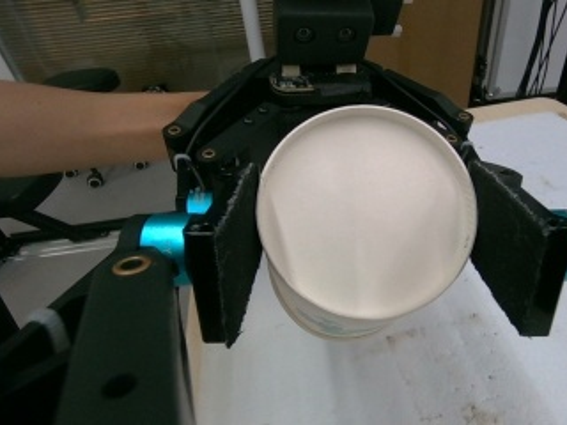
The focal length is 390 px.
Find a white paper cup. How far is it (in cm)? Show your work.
Position in the image: (367, 200)
Edge pixels: (268, 261), (462, 165)
Size in pixels = √((462 - 268)² + (261 - 165)²) = 216 px
Real size ≈ 5.4 cm
Depth = focal length · real size / size in pixels = 390 · 5.4 / 216 = 9.8 cm
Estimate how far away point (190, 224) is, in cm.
7.4
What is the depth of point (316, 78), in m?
0.18
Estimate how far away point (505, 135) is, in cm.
53.2
